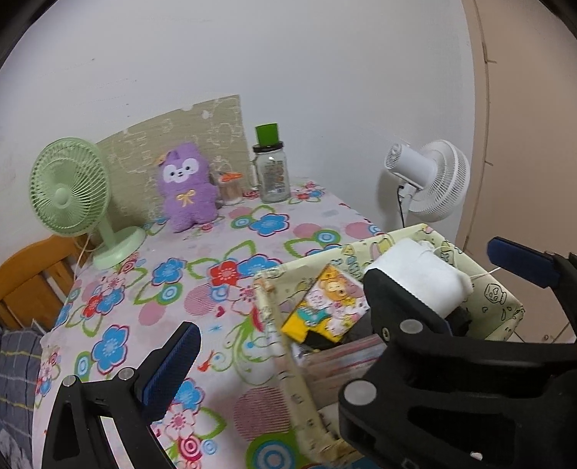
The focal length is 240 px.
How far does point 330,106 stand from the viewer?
63.6 centimetres

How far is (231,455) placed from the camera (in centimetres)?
13.7

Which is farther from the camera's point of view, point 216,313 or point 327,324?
point 216,313

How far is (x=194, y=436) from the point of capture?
153 mm

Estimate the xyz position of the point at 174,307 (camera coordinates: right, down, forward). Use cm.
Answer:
(-17.2, 10.5, 31.2)

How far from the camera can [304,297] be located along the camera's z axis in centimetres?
19.5

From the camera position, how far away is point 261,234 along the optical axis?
45.3cm

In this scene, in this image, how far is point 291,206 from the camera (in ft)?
1.775

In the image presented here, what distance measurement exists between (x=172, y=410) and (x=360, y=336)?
8.38 inches

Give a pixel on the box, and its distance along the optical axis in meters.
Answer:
(278,337), 0.145 meters

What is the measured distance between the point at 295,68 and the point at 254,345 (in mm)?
675

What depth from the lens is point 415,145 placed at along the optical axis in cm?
79.1

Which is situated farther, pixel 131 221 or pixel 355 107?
pixel 355 107

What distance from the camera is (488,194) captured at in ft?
2.702

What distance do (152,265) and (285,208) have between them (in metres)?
0.314

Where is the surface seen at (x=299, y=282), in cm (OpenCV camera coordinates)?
(1.0, 4.3, 21.1)

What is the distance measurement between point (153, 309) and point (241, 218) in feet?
0.914
